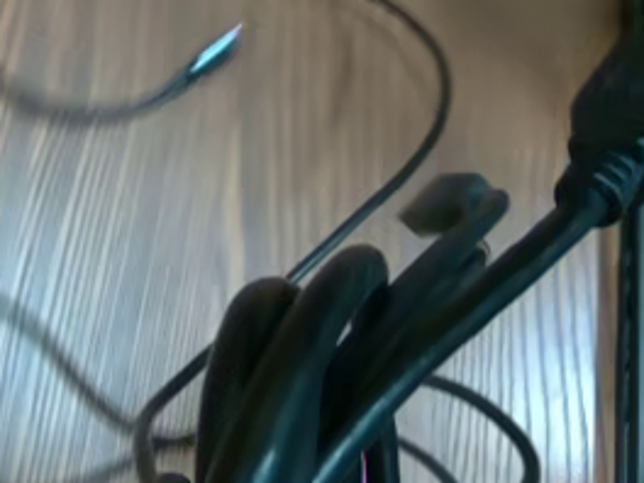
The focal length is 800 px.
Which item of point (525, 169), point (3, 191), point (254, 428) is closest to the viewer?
point (254, 428)

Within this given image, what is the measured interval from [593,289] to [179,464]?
22.6 centimetres

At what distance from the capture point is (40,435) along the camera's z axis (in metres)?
0.35

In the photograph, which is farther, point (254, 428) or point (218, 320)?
point (218, 320)

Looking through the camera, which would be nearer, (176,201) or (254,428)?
(254,428)

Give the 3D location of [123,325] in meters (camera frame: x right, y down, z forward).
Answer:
(-0.094, 0.040, 0.367)

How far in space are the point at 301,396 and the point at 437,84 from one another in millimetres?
368

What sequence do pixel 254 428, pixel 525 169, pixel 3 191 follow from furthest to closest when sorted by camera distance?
pixel 525 169, pixel 3 191, pixel 254 428

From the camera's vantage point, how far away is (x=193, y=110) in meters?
0.40

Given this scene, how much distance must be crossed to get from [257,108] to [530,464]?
0.722ft

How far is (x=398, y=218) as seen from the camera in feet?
1.33

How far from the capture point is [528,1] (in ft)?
1.47

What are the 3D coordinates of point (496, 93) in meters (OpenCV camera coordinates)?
(0.091, -0.078, 0.432)

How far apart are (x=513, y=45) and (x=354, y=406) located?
38.7 cm

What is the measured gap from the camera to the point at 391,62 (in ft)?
1.39

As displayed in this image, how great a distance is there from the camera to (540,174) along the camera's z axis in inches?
16.79

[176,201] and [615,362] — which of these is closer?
[176,201]

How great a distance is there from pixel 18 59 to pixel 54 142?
0.157ft

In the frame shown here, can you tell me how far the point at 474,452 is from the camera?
38.9cm

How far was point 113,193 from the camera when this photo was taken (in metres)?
0.38

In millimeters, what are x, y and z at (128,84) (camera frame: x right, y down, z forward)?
(-98, -79, 393)

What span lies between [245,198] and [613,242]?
193mm

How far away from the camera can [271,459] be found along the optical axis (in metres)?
0.07
